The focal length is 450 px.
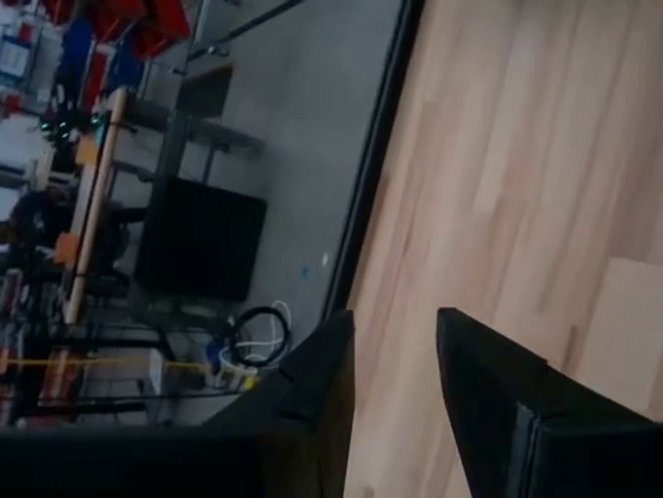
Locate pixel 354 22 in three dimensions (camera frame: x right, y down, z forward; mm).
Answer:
(115, -1119, 2213)

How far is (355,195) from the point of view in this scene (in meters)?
0.489

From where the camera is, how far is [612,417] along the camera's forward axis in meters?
0.057

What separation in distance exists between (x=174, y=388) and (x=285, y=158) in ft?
5.642

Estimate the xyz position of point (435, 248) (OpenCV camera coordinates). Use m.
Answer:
(0.095, -0.001, 0.403)

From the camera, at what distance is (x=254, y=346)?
2.314 meters

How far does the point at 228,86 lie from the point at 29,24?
2.258 meters

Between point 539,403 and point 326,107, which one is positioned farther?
point 326,107

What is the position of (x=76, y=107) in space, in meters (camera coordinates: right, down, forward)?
(-1.442, -0.802, 2.577)

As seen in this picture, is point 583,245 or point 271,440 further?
point 583,245

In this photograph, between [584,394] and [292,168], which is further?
[292,168]

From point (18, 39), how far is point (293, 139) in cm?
336.1

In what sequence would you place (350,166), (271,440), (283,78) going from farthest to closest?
(283,78), (350,166), (271,440)

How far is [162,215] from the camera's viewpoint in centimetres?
228.8

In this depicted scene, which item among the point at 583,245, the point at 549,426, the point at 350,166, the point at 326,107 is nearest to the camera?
the point at 549,426

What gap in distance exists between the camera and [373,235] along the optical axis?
478 millimetres

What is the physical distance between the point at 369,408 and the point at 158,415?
126.61 inches

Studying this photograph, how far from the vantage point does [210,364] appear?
8.437 feet

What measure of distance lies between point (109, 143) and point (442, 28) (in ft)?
7.315

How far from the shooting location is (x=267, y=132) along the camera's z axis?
2.772 metres

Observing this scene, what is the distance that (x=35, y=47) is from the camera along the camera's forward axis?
4200 mm

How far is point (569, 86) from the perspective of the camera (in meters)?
0.325

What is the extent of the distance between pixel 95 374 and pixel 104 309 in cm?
118.0
